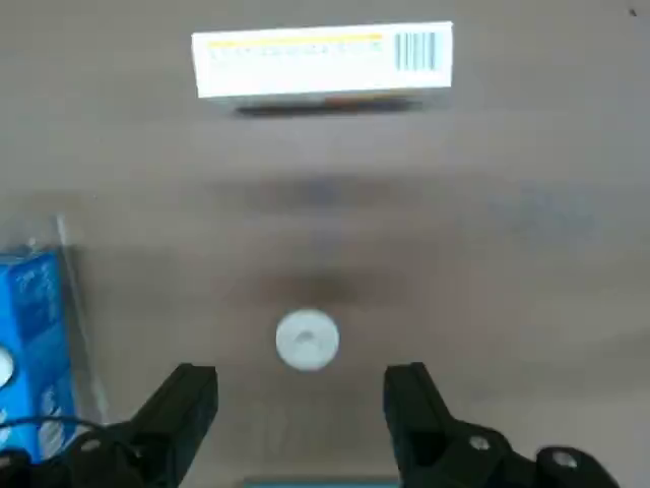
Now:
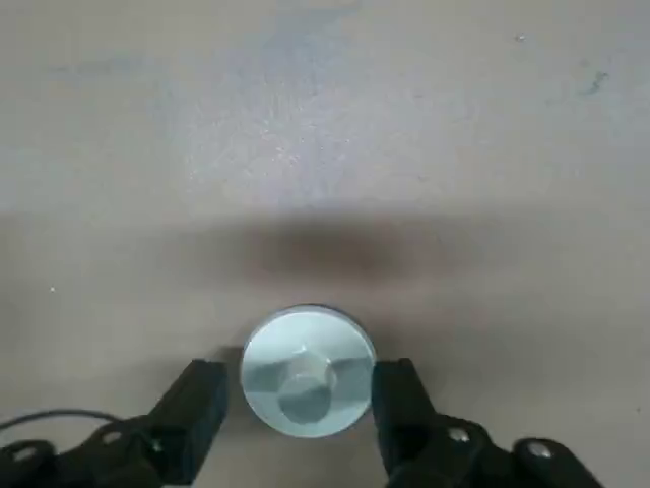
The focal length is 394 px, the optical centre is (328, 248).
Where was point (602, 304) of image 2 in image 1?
[447, 321]
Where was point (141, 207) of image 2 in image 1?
[238, 255]
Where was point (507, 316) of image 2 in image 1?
[403, 322]
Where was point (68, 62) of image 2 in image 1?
[212, 185]
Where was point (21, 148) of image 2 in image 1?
[184, 221]
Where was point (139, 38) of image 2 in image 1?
[247, 178]
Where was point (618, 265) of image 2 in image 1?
[455, 305]
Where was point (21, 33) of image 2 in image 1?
[192, 170]
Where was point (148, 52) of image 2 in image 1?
[251, 185]
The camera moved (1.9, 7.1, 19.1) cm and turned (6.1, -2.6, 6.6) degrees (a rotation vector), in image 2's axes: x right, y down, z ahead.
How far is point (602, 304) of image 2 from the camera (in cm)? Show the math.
Match in image 1: (447, 321)
Lens distortion: small
Without the rotation = (447, 321) rotated by (-6.1, 2.6, -6.6) degrees = (480, 351)
Shift in x = 480 - 602 = -122 px
Pixels from centre = 480 - 328 = 152 px
Depth = (focal length * move right - pixels from centre * move ahead) / shift = (394 * 1.9 - 152 * 19.1) / (-122) = (748.6 - 2903.2) / (-122) = -2154.6 / (-122) = 17.7 cm
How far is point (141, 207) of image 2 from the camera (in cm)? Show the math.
Match in image 1: (238, 255)
Lens distortion: small
Without the rotation = (238, 255) rotated by (-6.1, 2.6, -6.6) degrees = (260, 306)
Shift in x = 260 - 141 = 119 px
Pixels from centre = 260 - 328 = -68 px
Depth = (focal length * move right - pixels from centre * move ahead) / shift = (394 * 1.9 - (-68) * 19.1) / 119 = (748.6 - (-1298.8)) / 119 = 2047.4 / 119 = 17.2 cm
